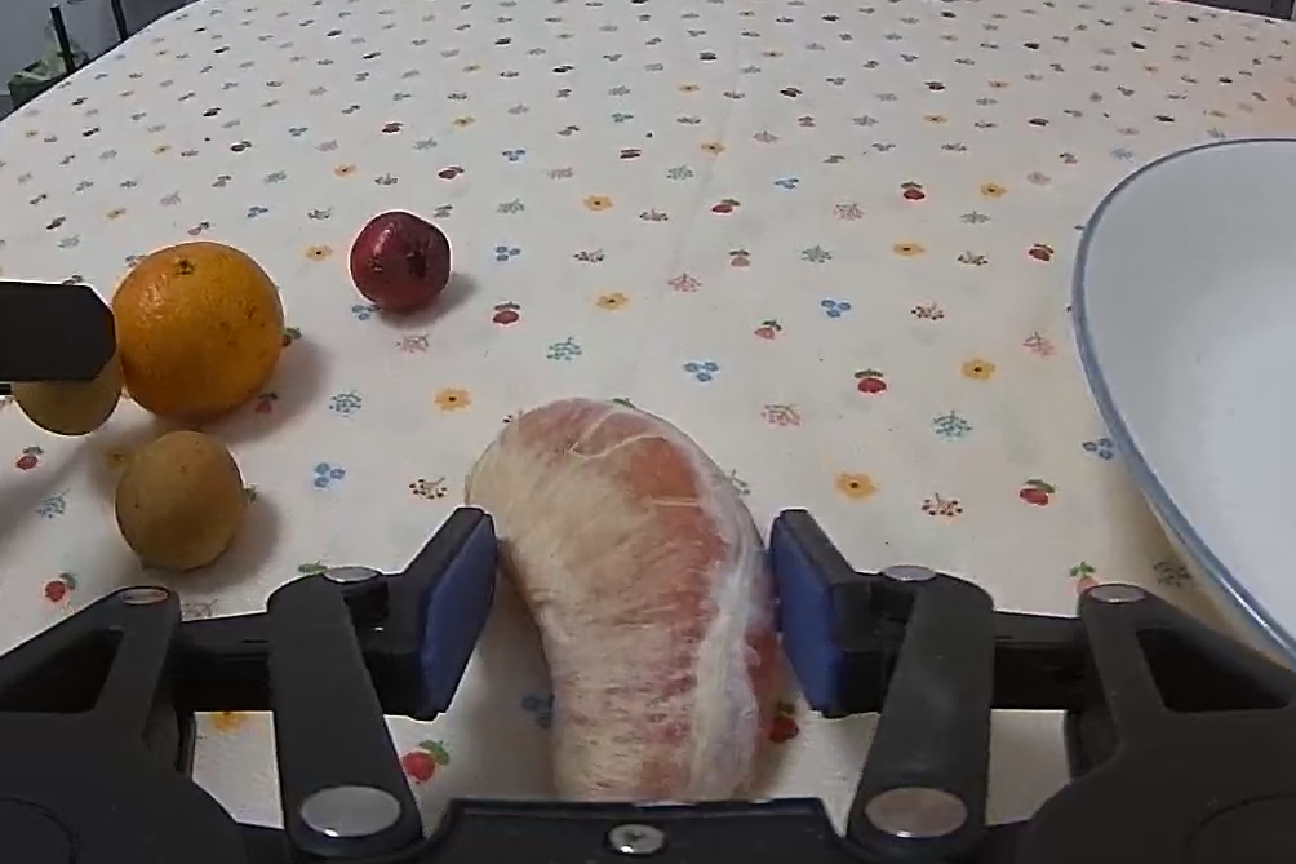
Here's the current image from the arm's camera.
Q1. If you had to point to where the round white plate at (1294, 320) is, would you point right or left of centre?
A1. right

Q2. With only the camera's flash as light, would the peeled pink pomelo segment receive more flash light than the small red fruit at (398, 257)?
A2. yes

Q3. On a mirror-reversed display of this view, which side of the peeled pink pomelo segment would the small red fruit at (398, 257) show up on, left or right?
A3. right

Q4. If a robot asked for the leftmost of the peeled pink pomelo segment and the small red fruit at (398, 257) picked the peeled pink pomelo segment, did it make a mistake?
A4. yes

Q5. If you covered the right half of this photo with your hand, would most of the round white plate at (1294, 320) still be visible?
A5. no

